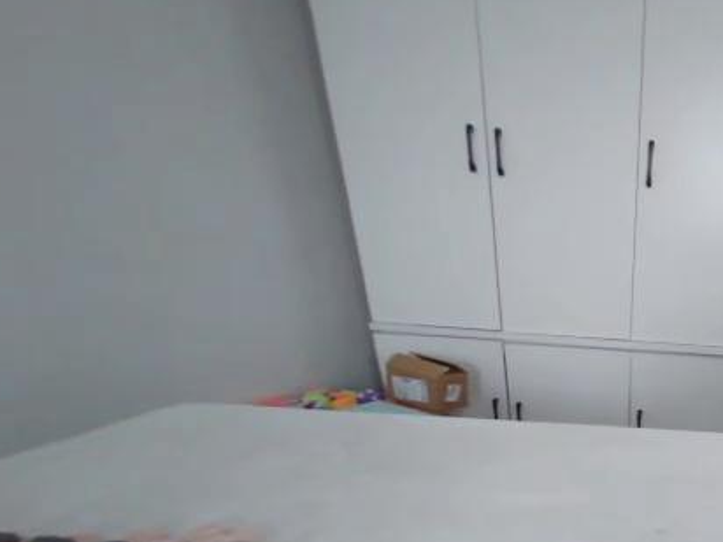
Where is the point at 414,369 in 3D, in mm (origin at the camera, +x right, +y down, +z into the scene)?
(85, 321, 1658)

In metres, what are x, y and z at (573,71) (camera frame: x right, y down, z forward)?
(0.433, -0.604, 1.397)

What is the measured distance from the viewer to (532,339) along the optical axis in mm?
1631

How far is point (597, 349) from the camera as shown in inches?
61.29

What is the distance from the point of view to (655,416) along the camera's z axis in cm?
147.9

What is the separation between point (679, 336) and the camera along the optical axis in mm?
1409

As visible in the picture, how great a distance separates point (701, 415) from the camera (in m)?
1.405

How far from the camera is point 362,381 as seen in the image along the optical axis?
75.10 inches

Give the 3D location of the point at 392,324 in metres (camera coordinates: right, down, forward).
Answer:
(0.049, 0.182, 1.834)

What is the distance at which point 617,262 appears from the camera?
1450 mm

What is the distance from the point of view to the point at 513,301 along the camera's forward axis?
1.629m

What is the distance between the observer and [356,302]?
6.144 ft
